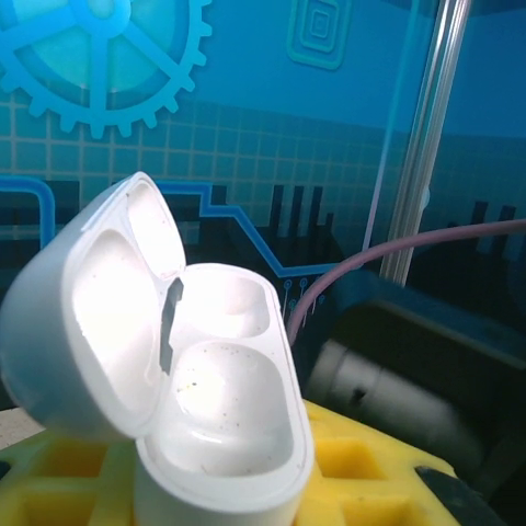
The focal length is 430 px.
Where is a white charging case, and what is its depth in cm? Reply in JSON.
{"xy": [175, 367], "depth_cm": 6.5}
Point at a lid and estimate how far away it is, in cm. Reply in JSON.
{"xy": [100, 279], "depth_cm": 5.7}
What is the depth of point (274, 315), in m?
0.080
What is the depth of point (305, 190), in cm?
70.6
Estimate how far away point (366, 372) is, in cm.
12.1
